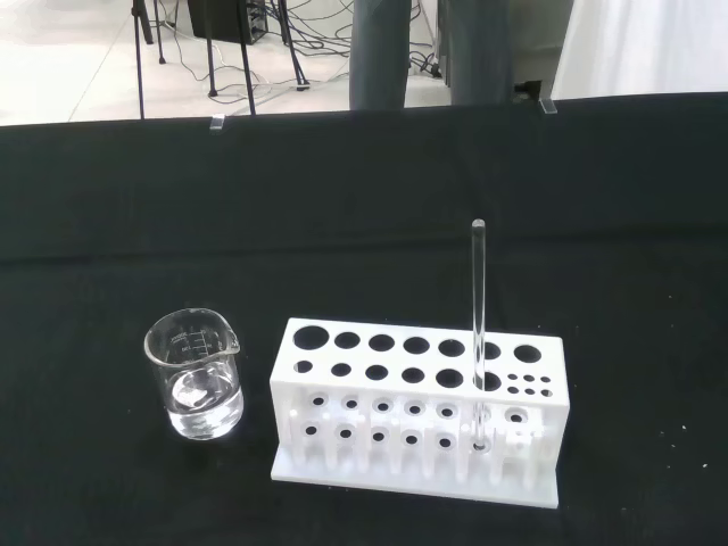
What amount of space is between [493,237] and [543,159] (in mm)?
190

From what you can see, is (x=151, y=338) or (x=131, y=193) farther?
(x=131, y=193)

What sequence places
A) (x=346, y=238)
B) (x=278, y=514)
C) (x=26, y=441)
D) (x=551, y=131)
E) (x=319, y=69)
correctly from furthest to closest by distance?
(x=319, y=69) → (x=551, y=131) → (x=346, y=238) → (x=26, y=441) → (x=278, y=514)

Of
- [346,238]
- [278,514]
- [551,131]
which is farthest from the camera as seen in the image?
[551,131]

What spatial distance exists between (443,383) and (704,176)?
21.37 inches

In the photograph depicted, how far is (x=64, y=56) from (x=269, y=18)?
0.861 meters

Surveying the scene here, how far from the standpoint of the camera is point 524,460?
0.560 metres

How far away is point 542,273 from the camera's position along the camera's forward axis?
2.488 ft

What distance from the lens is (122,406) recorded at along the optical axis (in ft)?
2.084

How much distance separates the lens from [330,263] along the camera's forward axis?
782 mm

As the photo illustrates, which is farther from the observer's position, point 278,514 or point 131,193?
point 131,193

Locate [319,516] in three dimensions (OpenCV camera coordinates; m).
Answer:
(-0.038, 0.190, 0.546)

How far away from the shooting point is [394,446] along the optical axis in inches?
21.40

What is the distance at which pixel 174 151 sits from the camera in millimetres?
977

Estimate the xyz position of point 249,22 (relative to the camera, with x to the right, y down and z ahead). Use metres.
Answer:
(-0.497, -1.066, 2.953)

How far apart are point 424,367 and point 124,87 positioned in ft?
8.009

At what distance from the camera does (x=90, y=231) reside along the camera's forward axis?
2.752ft

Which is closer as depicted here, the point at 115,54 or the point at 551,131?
the point at 551,131

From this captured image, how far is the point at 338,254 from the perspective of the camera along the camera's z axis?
2.606 ft

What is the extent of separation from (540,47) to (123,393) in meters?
1.710

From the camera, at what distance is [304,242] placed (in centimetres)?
81.2

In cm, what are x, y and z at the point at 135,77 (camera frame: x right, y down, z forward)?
(-89.3, -75.9, 270.3)

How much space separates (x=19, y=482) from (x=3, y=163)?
546 millimetres
